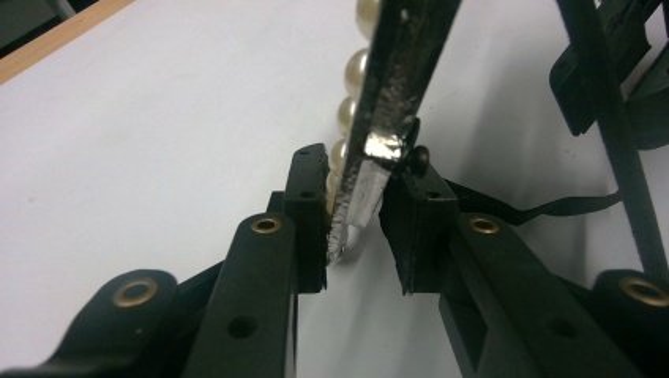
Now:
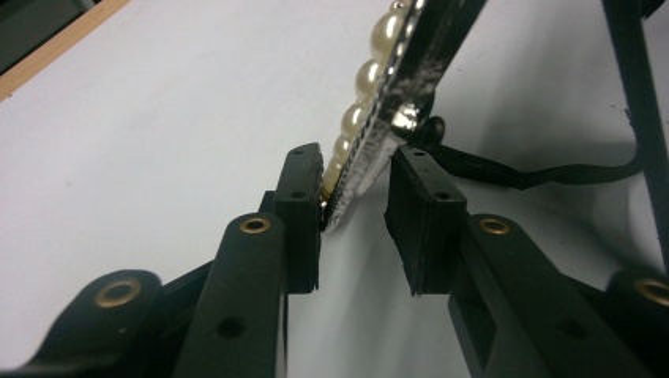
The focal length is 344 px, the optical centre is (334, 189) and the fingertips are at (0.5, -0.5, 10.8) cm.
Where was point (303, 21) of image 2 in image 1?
[285, 50]
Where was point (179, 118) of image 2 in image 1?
[153, 138]
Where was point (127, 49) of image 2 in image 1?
[103, 64]
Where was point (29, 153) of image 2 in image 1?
out of view
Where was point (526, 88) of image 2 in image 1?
[492, 129]
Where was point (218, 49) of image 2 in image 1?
[199, 71]
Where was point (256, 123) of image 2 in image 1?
[232, 148]
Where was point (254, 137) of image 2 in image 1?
[230, 162]
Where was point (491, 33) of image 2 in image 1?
[461, 75]
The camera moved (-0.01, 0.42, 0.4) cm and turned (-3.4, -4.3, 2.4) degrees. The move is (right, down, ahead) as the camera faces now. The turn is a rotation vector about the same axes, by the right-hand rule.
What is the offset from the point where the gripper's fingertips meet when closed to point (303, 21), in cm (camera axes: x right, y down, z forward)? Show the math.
Match in image 1: (285, 50)
Lens distortion: small
Corrected for the turn = (285, 50) rotated by (3.4, 4.3, -2.4) degrees = (304, 29)
Parallax in y = 29 - 21 = 8 px, too small to triangulate
Depth ≈ 24.6 cm
Right of the camera = (x - centre x) · depth / focal length = (303 - 334) · 24.6 / 344 = -2.2 cm
Down from the camera = (y - centre y) · depth / focal length = (21 - 189) · 24.6 / 344 = -12.0 cm
Offset = (right, down, depth) - fingertips = (-2.2, -12.0, 24.6) - (0.5, -0.5, 10.8) = (-2.7, -11.5, 13.8) cm
Would the fingertips close on that exact spot? no
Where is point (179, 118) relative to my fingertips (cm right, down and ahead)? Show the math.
Match in image 1: (153, 138)
Lens distortion: small
Corrected for the turn = (153, 138) rotated by (3.4, 4.3, -2.4) degrees = (181, 126)
Parallax in y = 126 - 118 = 8 px, too small to triangulate
Depth ≈ 20.6 cm
Right of the camera = (x - centre x) · depth / focal length = (179 - 334) · 20.6 / 344 = -9.3 cm
Down from the camera = (y - centre y) · depth / focal length = (118 - 189) · 20.6 / 344 = -4.3 cm
Offset = (right, down, depth) - fingertips = (-9.3, -4.3, 20.6) - (0.5, -0.5, 10.8) = (-9.8, -3.8, 9.8) cm
Would the fingertips close on that exact spot? no
